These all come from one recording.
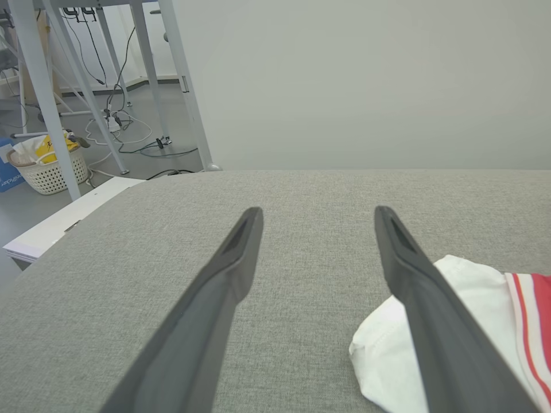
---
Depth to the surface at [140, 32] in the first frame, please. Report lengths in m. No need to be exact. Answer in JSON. {"result_m": 1.26}
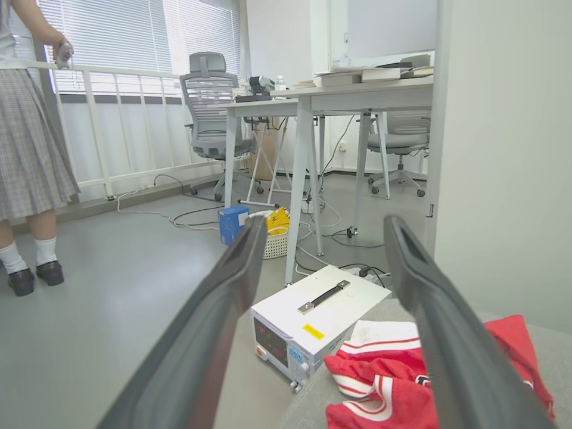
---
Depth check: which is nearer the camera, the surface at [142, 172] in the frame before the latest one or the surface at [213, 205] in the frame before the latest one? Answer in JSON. {"result": "surface at [213, 205] in the frame before the latest one"}
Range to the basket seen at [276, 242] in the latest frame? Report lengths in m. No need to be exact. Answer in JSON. {"result_m": 1.46}
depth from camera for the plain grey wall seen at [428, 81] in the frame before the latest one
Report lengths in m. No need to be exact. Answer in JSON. {"result_m": 0.50}
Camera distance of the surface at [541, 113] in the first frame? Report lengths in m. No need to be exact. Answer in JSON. {"result_m": 0.48}
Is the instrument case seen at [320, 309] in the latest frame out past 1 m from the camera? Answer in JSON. {"result": false}
